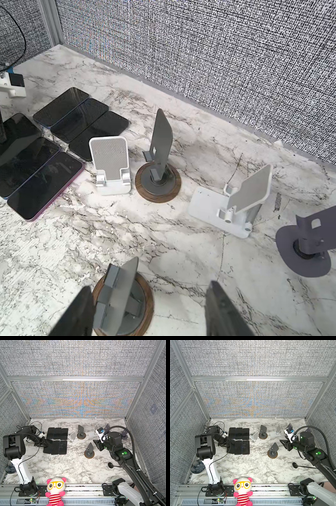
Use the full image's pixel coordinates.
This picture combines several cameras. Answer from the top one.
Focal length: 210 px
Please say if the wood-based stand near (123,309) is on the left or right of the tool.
Left, judging by the image.
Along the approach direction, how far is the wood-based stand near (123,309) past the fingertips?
5.0 centimeters.
